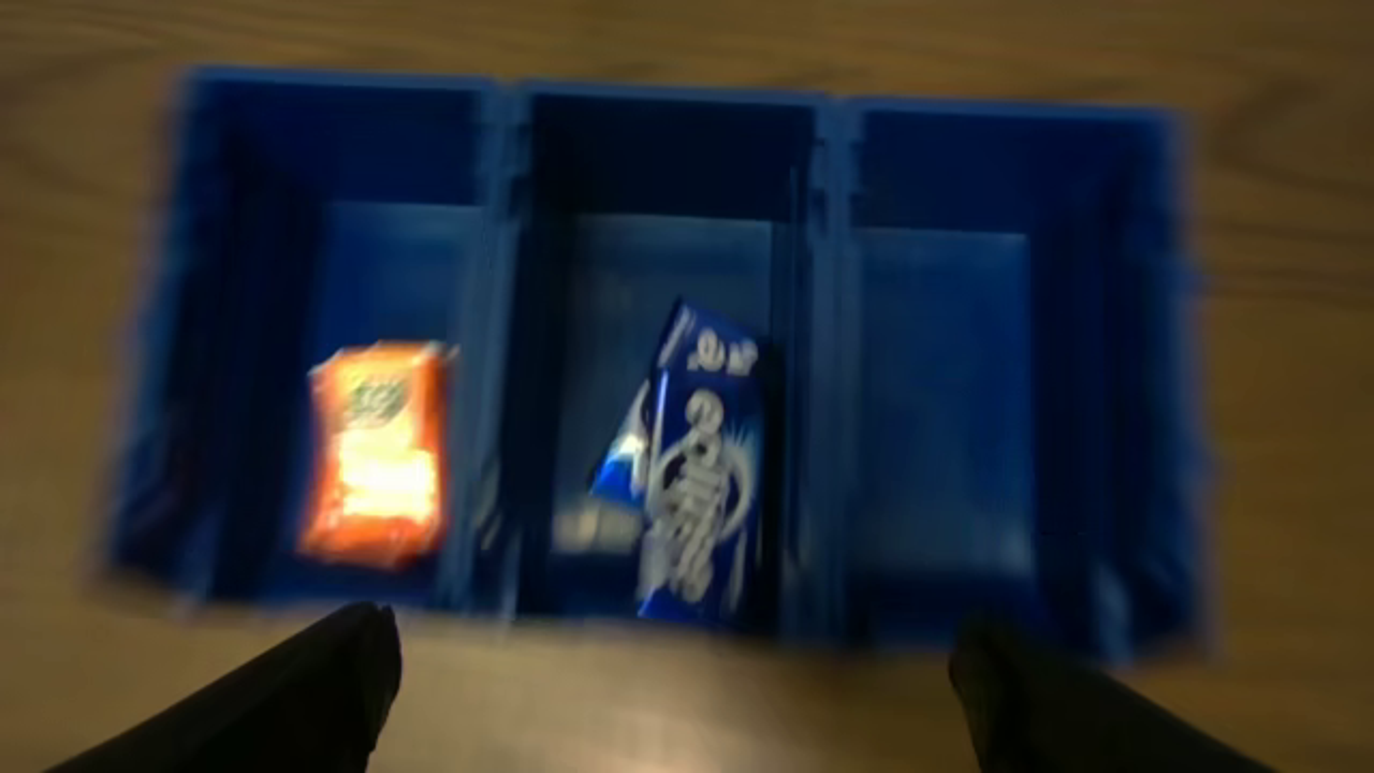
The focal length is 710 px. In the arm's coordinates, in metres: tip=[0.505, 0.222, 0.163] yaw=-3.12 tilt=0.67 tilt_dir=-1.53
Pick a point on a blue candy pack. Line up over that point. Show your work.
Blue candy pack: at (698, 456)
Spot straight below the gripper: (691, 555)
Gap right in the picture ~ 0.003 m
Gap up in the picture ~ 0.033 m
Picture right, in the arm's axes = (cos(yaw), sin(yaw)) = (cos(-3.12), sin(-3.12)) = (-1.000, -0.022)
Picture up, in the arm's axes = (-sin(yaw), cos(yaw)) = (0.022, -1.000)
Move = gap right * picture right + gap up * picture up = 0.003 * (-1.000, -0.022) + 0.033 * (0.022, -1.000) = (-0.002, -0.033) m
Goal = tip + move = (0.505, 0.222) + (-0.002, -0.033) = (0.503, 0.189) m
Distance to move = sqrt((-0.002)**2 + (-0.033)**2) = 0.033 m
Lined up to begin with (within 0.02 m)? 0.033 >= 0.02, so no
